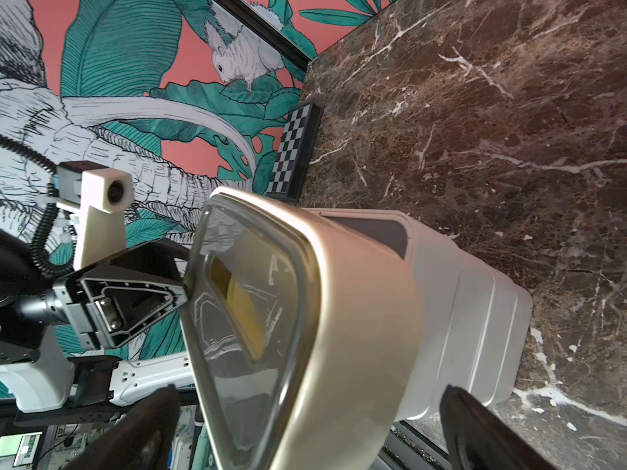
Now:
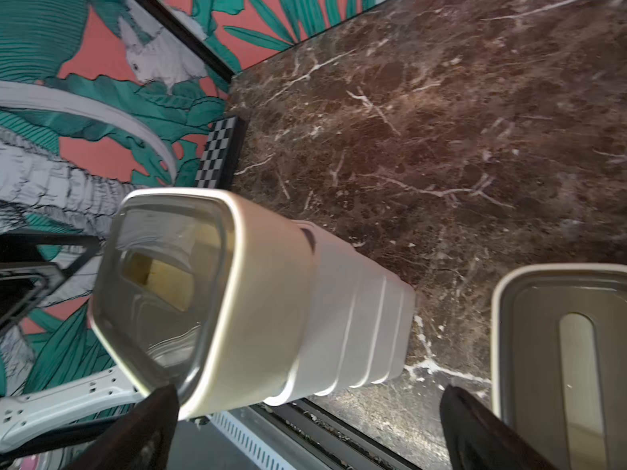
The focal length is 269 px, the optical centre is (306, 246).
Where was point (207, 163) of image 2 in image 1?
[283, 154]
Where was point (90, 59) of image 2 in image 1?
[184, 66]
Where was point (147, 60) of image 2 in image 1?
[229, 60]
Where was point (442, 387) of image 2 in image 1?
[573, 426]
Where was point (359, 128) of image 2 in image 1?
[454, 97]
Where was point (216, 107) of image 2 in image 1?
[292, 97]
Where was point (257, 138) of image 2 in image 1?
[332, 123]
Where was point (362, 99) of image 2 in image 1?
[458, 61]
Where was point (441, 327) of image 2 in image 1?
[573, 348]
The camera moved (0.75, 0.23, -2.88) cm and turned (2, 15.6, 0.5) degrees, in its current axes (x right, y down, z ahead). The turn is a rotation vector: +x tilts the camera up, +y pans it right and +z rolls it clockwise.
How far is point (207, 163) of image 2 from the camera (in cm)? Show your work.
Match in image 1: (283, 154)
Lens distortion: small
Corrected for the turn = (283, 154) rotated by (-2, -15.6, -0.5) degrees = (205, 159)
Parallax in y = 159 - 163 = -4 px, too small to triangulate
Depth by eye ≈ 73.8 cm
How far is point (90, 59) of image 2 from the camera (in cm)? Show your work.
Match in image 1: (184, 66)
Lens distortion: small, but non-square pixels can throw off triangulation
Depth by eye ≈ 61.6 cm
